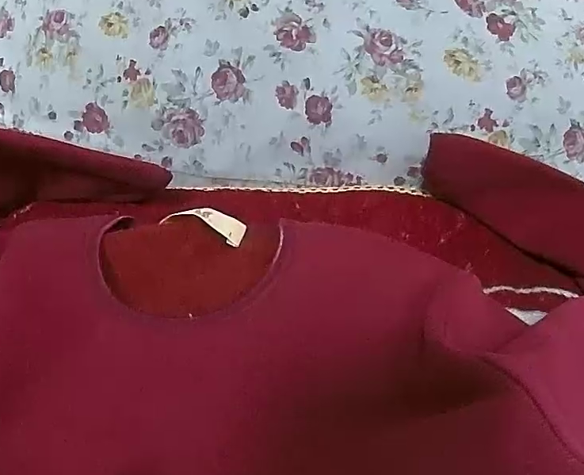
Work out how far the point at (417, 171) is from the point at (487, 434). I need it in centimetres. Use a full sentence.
The estimated distance from the point at (487, 434) to the point at (417, 171) is 24.1 centimetres.
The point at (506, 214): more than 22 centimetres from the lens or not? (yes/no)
yes
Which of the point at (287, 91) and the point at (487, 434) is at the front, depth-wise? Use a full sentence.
Comparing the point at (287, 91) and the point at (487, 434), the smaller distance from the camera belongs to the point at (487, 434).
